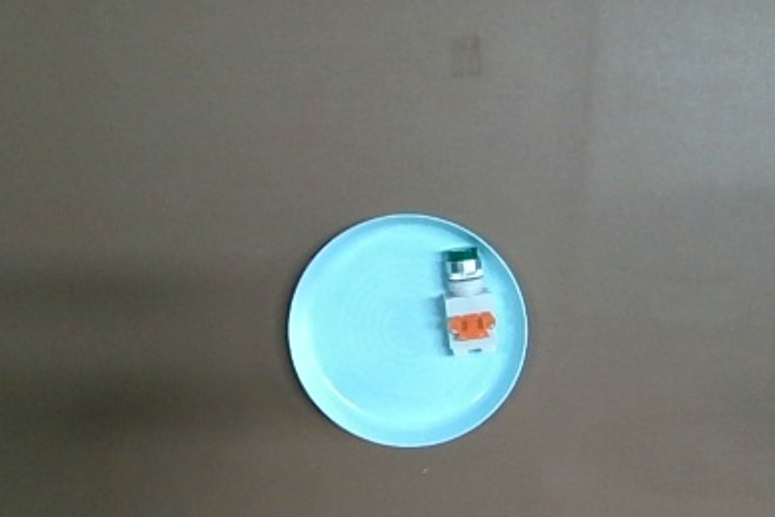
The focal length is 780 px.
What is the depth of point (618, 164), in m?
0.598
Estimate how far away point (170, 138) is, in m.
0.589
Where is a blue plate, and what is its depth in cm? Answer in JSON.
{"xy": [386, 370], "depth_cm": 62.0}
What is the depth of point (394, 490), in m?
0.640
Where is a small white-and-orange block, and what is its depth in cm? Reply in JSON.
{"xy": [470, 322], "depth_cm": 58.6}
